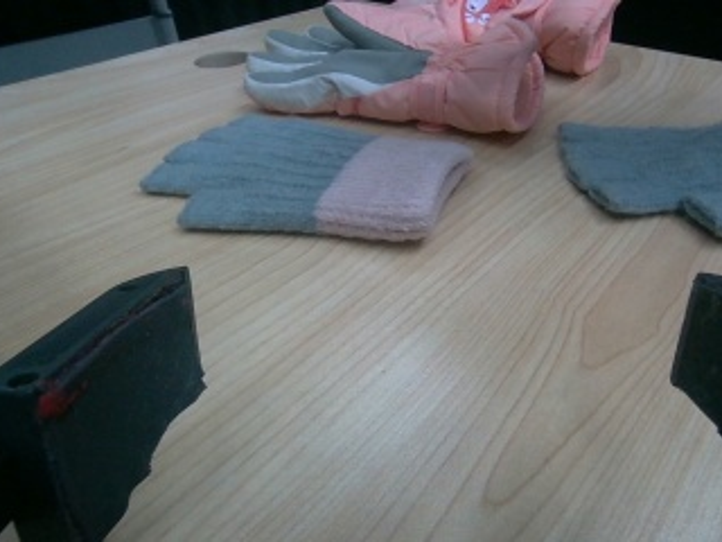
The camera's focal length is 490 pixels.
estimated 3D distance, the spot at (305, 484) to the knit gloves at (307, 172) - 15 cm.
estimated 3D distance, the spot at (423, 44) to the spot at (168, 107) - 19 cm.
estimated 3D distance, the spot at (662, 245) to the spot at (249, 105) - 28 cm.
